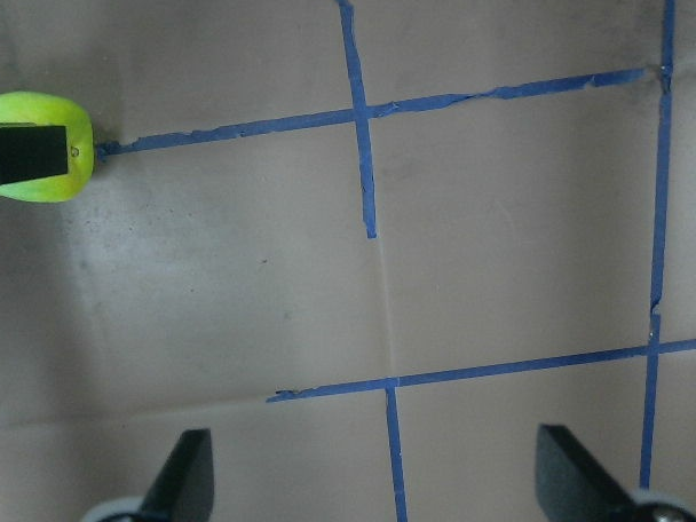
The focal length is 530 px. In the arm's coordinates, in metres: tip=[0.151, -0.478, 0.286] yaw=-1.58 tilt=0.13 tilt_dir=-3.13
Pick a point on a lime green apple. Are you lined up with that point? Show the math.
Lime green apple: pixel (21, 107)
Spot straight below the gripper: (346, 239)
Error right in the image ≈ -0.216 m
Error up in the image ≈ 0.109 m
Image right, in the arm's axes = (cos(yaw), sin(yaw)) = (cos(-1.58), sin(-1.58)) = (-0.009, -1.000)
Image up, in the arm's axes = (-sin(yaw), cos(yaw)) = (1.000, -0.009)
Move = error right × image right + error up × image up = -0.216 × (-0.009, -1.000) + 0.109 × (1.000, -0.009) = (0.111, 0.215) m
Goal = tip + move = (0.151, -0.478) + (0.111, 0.215) = (0.262, -0.263) m
Distance to move = √(0.111² + 0.215²) = 0.242 m
Lined up (within 0.02 m)? 0.242 ≥ 0.02, so no
